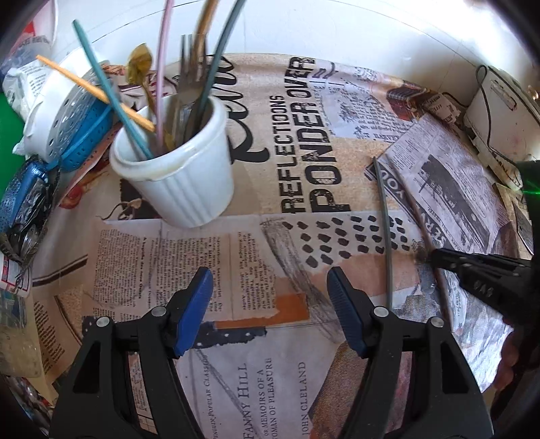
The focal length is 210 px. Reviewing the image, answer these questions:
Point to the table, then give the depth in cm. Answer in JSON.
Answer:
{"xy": [256, 337], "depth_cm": 14.5}

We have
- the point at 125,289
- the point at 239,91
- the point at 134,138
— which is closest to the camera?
the point at 134,138

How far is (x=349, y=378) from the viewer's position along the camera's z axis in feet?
0.417

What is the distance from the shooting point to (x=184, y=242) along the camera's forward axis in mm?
181

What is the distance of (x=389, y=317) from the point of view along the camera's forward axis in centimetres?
6.8

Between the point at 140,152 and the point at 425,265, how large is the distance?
0.292m

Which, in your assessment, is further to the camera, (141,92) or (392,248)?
(141,92)

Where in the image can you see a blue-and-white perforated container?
(68, 124)

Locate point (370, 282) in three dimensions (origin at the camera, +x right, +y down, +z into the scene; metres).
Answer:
(0.090, 0.059, 0.166)

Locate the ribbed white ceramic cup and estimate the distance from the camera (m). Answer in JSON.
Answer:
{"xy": [178, 182], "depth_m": 0.123}

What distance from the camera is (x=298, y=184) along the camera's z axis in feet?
0.692

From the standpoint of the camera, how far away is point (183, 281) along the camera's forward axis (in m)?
0.164

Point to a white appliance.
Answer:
(499, 111)

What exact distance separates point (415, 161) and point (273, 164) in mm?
207

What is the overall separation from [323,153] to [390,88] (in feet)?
0.834

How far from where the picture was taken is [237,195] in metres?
0.204

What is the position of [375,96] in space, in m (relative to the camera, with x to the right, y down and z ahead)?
(0.204, -0.234, 0.315)

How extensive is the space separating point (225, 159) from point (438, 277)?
9.61 inches

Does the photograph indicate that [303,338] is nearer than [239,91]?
Yes

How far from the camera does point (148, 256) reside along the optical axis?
0.172m

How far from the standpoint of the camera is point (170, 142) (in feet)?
0.501
